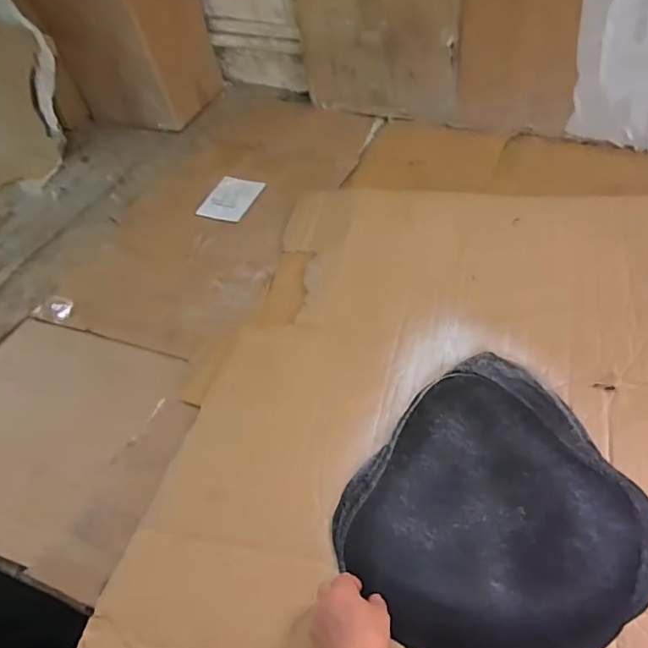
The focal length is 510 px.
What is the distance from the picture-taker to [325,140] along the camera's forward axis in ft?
4.20

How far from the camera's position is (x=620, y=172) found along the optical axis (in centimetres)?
101.6

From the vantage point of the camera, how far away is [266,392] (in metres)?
0.78

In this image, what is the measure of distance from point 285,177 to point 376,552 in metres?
0.85

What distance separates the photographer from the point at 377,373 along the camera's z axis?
77.0cm

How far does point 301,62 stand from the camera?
1.42 metres

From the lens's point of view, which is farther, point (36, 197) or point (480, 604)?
point (36, 197)

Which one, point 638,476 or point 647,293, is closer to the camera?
point 638,476

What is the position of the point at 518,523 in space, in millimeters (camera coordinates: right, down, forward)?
(232, 238, 551)

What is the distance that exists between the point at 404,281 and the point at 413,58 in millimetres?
612

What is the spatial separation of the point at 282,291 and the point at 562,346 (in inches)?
18.92

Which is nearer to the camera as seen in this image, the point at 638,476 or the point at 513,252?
the point at 638,476

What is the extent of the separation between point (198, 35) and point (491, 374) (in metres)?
1.20

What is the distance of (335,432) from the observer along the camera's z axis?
71.5 centimetres

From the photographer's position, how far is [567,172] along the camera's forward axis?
1.05 metres

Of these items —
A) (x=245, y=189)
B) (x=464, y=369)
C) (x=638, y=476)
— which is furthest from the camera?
(x=245, y=189)

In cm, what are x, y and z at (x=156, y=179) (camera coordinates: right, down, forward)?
(-35.4, -30.7, 126.9)

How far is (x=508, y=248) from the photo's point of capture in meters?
0.88

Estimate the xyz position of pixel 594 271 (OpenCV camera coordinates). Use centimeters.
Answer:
(45.5, -8.7, 80.7)

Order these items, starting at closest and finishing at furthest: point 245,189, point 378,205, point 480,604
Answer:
point 480,604, point 378,205, point 245,189

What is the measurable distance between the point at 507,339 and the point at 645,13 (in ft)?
2.23

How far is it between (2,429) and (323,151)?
0.83m

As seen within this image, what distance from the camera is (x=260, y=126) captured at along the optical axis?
4.519 feet
